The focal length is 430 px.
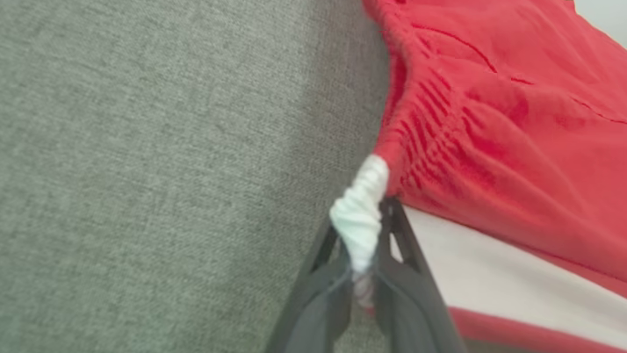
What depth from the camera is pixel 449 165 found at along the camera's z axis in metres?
0.149

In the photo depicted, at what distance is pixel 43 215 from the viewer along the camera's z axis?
10.9cm

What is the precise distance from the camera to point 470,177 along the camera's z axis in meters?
0.153

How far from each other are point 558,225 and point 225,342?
0.430 ft

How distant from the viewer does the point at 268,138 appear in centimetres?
14.2

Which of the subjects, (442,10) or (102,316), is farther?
(442,10)

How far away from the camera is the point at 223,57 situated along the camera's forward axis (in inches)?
5.86

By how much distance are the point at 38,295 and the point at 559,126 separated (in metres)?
0.240

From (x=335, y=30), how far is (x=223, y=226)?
0.100m

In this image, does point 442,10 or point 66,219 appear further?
point 442,10

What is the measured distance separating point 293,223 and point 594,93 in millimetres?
241

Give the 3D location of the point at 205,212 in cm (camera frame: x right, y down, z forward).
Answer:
(-3.0, 1.1, 12.4)

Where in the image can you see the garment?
(523,118)

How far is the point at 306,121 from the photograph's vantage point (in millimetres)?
151

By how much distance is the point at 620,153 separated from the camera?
239 mm

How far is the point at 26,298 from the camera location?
0.101 metres

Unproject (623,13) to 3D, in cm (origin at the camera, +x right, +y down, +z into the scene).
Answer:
(46.7, -24.8, 59.4)

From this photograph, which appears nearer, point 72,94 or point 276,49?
point 72,94
